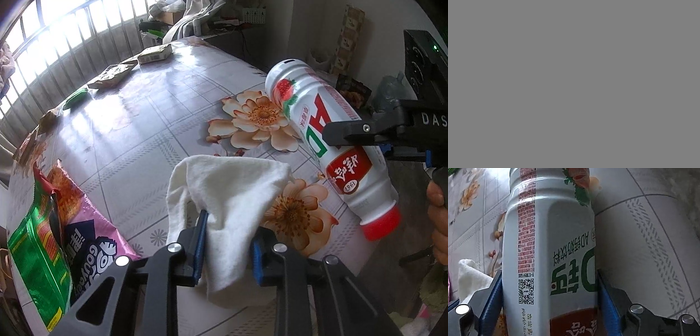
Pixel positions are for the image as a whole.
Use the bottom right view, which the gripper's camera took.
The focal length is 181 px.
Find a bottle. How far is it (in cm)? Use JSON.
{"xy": [546, 254], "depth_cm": 9.1}
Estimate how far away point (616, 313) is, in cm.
7.6
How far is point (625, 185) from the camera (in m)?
0.15
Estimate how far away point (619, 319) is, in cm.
7.2
